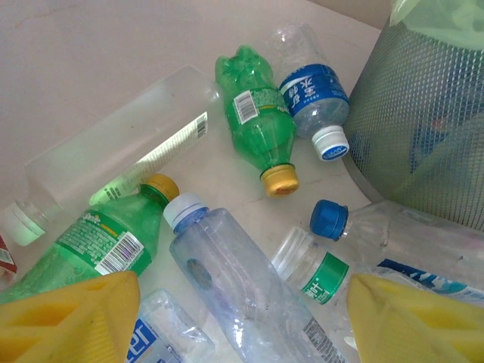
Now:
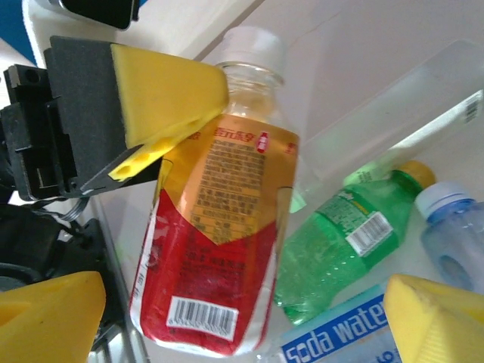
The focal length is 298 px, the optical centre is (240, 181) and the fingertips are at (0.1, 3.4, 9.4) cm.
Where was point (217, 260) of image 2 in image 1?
out of view
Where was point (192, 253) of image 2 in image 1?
out of view
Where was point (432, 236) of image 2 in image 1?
[178, 245]
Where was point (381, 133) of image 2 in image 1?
[127, 147]
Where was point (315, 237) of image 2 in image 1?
[57, 274]
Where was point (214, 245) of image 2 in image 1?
out of view
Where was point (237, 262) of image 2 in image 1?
out of view
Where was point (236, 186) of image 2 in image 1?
out of view
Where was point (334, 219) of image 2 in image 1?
[79, 249]
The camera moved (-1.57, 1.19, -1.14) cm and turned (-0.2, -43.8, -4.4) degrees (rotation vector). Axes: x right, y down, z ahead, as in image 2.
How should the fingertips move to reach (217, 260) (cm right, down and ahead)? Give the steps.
In image 1: out of view, so can't triangulate
Depth ≈ 10.2 cm
Right of the camera = (x − centre x) × depth ÷ focal length = (217 − 240) × 10.2 ÷ 298 = -0.8 cm
Down from the camera = (y − centre y) × depth ÷ focal length = (260 − 181) × 10.2 ÷ 298 = 2.7 cm
Offset = (right, down, depth) − fingertips = (-0.8, 2.7, 10.2) − (0.1, 3.4, 9.4) = (-0.9, -0.7, 0.8) cm
If I closed now, would that point be between the fingertips? maybe
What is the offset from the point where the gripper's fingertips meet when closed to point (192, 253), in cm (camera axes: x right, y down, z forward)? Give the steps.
In image 1: out of view, so can't triangulate
Depth ≈ 10.2 cm
Right of the camera = (x − centre x) × depth ÷ focal length = (192 − 240) × 10.2 ÷ 298 = -1.6 cm
Down from the camera = (y − centre y) × depth ÷ focal length = (253 − 181) × 10.2 ÷ 298 = 2.5 cm
Offset = (right, down, depth) − fingertips = (-1.6, 2.5, 10.2) − (0.1, 3.4, 9.4) = (-1.7, -0.9, 0.8) cm
If I closed now, would that point be between the fingertips? maybe
